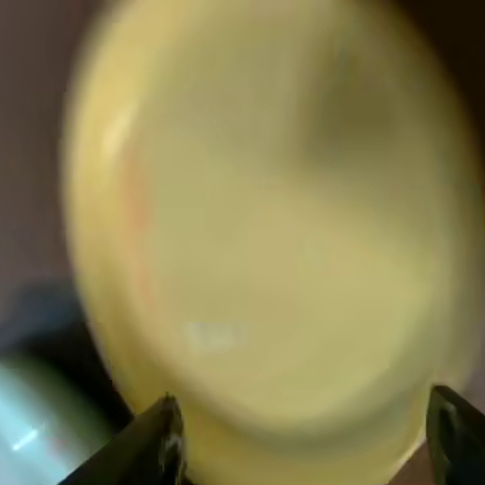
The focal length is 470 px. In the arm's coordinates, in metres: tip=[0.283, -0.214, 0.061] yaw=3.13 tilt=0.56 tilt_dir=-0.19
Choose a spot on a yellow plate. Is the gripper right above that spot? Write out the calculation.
Yellow plate: pixel (269, 259)
Spot straight below the gripper: (414, 295)
Gap right in the picture ≈ -0.059 m
Gap up in the picture ≈ 0.001 m
Picture right, in the arm's axes = (cos(yaw), sin(yaw)) = (cos(3.13), sin(3.13)) = (-1.000, 0.012)
Picture up, in the arm's axes = (-sin(yaw), cos(yaw)) = (-0.012, -1.000)
Move = gap right × picture right + gap up × picture up = -0.059 × (-1.000, 0.012) + 0.001 × (-0.012, -1.000) = (0.059, -0.002) m
New position = tip + move = (0.283, -0.214) + (0.059, -0.002) = (0.342, -0.216) m
Distance to move = √(0.059² + (-0.002)²) = 0.059 m
Lined up (within 0.02 m)? 0.059 ≥ 0.02, so no
